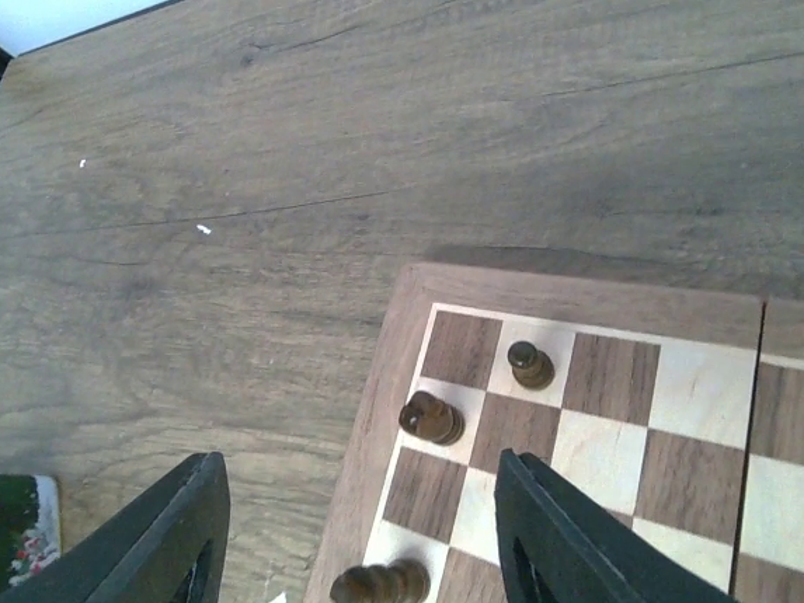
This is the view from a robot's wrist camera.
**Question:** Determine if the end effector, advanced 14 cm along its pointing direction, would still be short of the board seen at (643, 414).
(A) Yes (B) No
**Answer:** B

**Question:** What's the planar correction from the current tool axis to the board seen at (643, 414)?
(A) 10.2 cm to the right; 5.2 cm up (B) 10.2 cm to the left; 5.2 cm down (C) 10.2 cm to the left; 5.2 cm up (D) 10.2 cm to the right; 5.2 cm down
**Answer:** D

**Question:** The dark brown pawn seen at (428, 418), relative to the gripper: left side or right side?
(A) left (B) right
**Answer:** B

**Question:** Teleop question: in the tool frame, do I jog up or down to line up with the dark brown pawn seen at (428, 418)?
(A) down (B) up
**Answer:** A

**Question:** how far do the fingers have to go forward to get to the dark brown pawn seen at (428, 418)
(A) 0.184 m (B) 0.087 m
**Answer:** B

